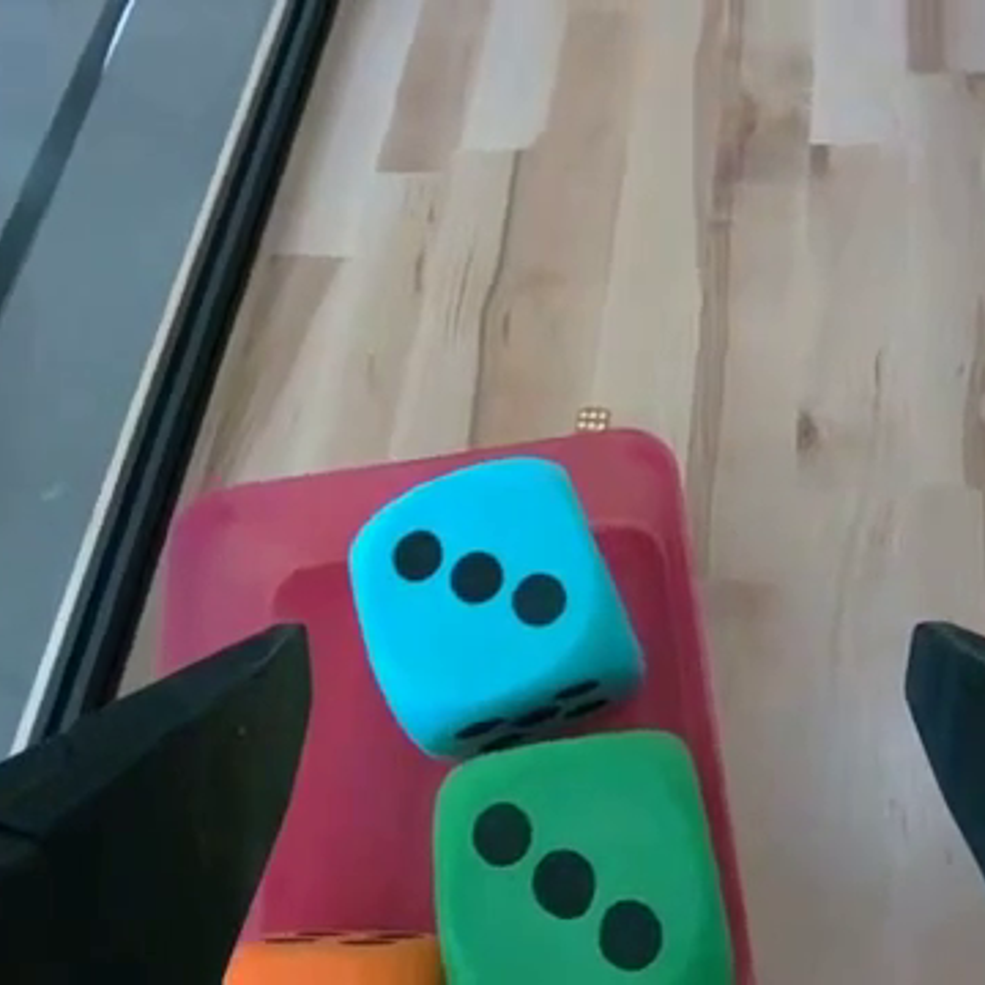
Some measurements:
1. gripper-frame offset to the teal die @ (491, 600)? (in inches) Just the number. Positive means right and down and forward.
-1.0, 2.7, 6.0
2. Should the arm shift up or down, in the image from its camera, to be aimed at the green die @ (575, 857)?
down
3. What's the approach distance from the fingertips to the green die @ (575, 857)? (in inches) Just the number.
3.9
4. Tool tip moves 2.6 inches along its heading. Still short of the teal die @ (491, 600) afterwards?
yep
